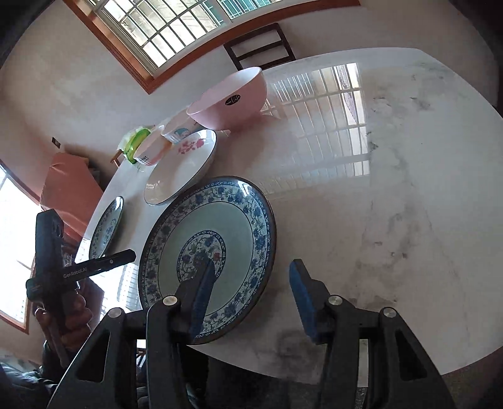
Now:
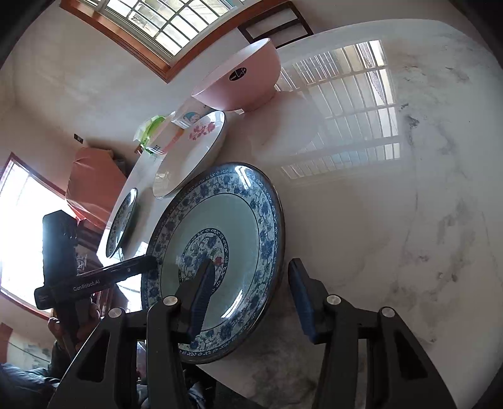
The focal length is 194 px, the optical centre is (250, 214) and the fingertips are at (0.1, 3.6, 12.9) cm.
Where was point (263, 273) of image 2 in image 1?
[259, 260]
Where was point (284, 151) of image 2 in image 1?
[268, 167]
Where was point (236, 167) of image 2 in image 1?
[230, 180]
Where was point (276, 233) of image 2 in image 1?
[268, 229]
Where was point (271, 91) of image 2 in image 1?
[257, 114]
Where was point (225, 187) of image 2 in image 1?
[219, 196]
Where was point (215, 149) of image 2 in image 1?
[208, 164]
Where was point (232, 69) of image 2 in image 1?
[228, 95]
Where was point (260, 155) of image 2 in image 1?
[248, 170]
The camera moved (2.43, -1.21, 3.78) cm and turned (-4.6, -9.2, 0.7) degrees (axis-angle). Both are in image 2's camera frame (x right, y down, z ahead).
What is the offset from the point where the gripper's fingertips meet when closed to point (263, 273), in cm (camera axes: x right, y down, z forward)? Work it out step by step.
Same point in image 1: (259, 260)
Lens distortion: small
With the camera's turn undone = (259, 260) rotated by (4.6, 9.2, -0.7) degrees = (291, 244)
Parallax in y = 244 - 273 = -29 px
Pixels from centre = 244 - 214 = 30 px
Depth = (focal length * move down - pixels from centre * move ahead) / parallax = (194 * (-1.21) - 30 * 3.78) / (-29) = (-234.74 - 113.4) / (-29) = -348.14 / (-29) = 12.0 cm
Right of the camera ~ 0.8 cm
Down from the camera ~ 3.8 cm
Offset = (right, down, depth) - fingertips = (0.8, 3.8, 12.0) - (0.1, 3.6, 12.9) = (0.7, 0.2, -0.9) cm
Between the fingers? yes
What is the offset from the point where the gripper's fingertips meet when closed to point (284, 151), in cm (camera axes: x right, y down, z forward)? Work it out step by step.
Same point in image 1: (268, 167)
Lens distortion: small
With the camera's turn undone = (268, 167) rotated by (4.6, 9.2, -0.7) degrees = (300, 148)
Parallax in x = 300 - 284 = 16 px
Pixels from centre = 300 - 250 = 50 px
Depth = (focal length * move right - pixels from centre * move ahead) / parallax = (194 * 2.43 - 50 * 3.78) / 16 = (471.42 - 189) / 16 = 282.42 / 16 = 17.7 cm
Right of the camera ~ 3.2 cm
Down from the camera ~ -5.9 cm
Offset = (right, down, depth) - fingertips = (3.2, -5.9, 17.7) - (0.1, 3.6, 12.9) = (3.1, -9.5, 4.8) cm
Between the fingers? no
